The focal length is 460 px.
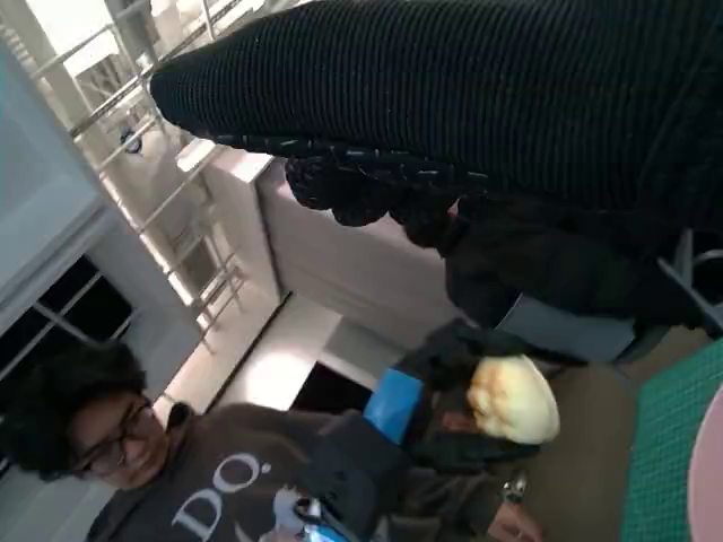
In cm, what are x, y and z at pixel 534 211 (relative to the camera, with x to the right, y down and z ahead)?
(50.4, -16.7, 131.0)

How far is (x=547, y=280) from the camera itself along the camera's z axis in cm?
123.4

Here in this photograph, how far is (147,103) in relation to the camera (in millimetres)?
2573

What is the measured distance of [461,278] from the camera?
4.874 ft

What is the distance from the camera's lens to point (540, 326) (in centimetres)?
138.3

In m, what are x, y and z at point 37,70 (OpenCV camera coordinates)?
(-1.376, -0.849, 1.933)

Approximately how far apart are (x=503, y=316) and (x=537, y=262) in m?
0.239

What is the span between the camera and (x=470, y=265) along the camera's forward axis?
142.8 cm

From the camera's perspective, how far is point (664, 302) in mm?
1173

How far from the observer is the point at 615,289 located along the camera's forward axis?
1158mm

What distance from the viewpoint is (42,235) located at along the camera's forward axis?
190.2 centimetres

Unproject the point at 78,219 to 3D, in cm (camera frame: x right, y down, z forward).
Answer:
(-123.1, -21.8, 197.6)

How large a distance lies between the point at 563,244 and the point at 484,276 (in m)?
0.252

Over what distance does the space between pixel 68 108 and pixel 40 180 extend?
402 mm

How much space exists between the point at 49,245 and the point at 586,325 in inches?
81.09

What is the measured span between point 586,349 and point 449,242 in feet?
1.777

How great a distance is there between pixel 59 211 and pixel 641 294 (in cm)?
220.4

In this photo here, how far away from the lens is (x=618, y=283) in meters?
1.157
